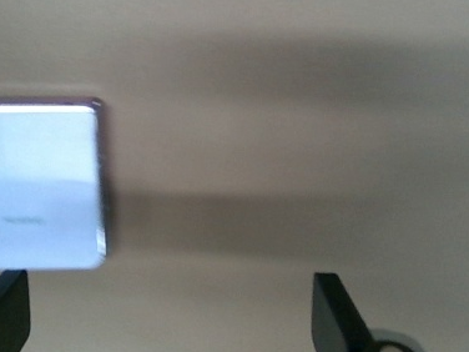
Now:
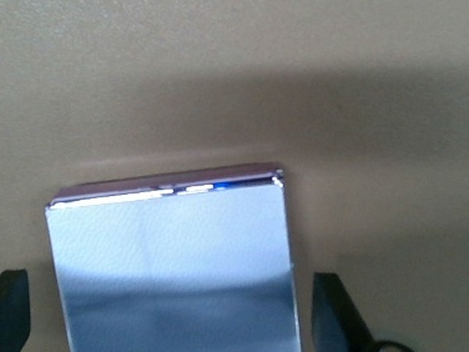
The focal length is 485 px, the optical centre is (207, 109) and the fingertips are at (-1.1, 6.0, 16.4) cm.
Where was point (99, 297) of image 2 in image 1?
out of view
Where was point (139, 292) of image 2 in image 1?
out of view
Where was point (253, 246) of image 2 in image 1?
[72, 150]
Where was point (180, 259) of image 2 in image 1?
[24, 154]
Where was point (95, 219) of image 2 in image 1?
out of view
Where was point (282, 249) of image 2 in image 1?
[91, 154]
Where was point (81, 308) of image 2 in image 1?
out of view
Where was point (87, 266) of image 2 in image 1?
out of view
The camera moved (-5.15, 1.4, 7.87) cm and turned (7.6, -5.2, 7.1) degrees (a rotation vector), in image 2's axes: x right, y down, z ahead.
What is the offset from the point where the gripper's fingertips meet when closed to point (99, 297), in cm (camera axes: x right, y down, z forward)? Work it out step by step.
Same point in image 1: out of view, so can't triangulate
Depth ≈ 14.9 cm
Right of the camera = (x - centre x) × depth / focal length = (99 - 207) × 14.9 / 485 = -3.3 cm
Down from the camera = (y - centre y) × depth / focal length = (297 - 109) × 14.9 / 485 = 5.8 cm
From the fingertips = (right, down, depth) - fingertips = (-3.3, 5.8, 14.9) - (-1.1, 6.0, 16.4) = (-2.2, -0.2, -1.5) cm
Between the fingers? maybe
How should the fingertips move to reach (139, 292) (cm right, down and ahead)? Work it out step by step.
Same point in image 1: out of view, so can't triangulate
Depth ≈ 14.8 cm
Right of the camera = (x - centre x) × depth / focal length = (139 - 207) × 14.8 / 485 = -2.1 cm
Down from the camera = (y - centre y) × depth / focal length = (292 - 109) × 14.8 / 485 = 5.6 cm
From the fingertips = (right, down, depth) - fingertips = (-2.1, 5.6, 14.8) - (-1.1, 6.0, 16.4) = (-1.0, -0.4, -1.6) cm
Between the fingers? yes
